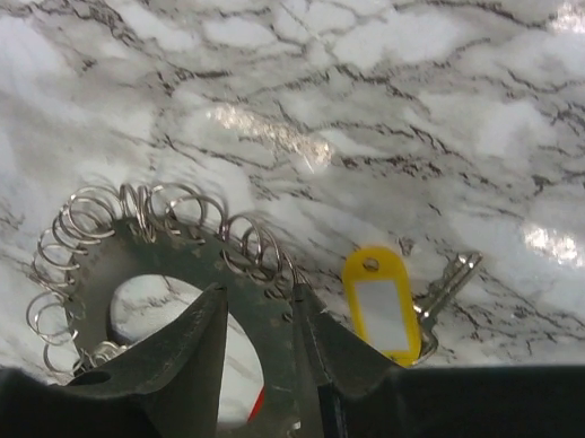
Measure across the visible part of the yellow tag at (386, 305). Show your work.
Physical span ≈ 2.2 cm
Edge pixels: (351, 314), (412, 300)
Apparent span = √((412 − 351)² + (314 − 300)²) = 63 px
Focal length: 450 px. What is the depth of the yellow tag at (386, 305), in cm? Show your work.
Depth = focal length × physical span / apparent span = 450 × 2.2 / 63 = 15.7 cm
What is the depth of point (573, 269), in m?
0.13
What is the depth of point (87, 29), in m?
0.16
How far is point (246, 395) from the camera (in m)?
0.21
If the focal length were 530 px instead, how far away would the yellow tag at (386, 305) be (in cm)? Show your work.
Depth = focal length × physical span / apparent span = 530 × 2.2 / 63 = 18.5 cm
